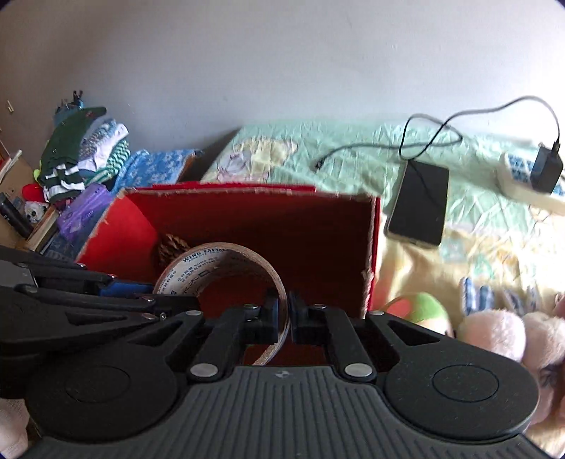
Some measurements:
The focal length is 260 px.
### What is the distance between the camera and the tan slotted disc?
I can't tell, because I don't see any tan slotted disc.

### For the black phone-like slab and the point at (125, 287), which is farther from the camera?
the black phone-like slab

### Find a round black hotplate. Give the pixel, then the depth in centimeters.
I can't find the round black hotplate in this picture.

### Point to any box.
(247, 190)

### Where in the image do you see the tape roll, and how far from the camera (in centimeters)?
(219, 252), 15.1 cm

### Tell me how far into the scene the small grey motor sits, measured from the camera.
I can't tell, because I don't see any small grey motor.

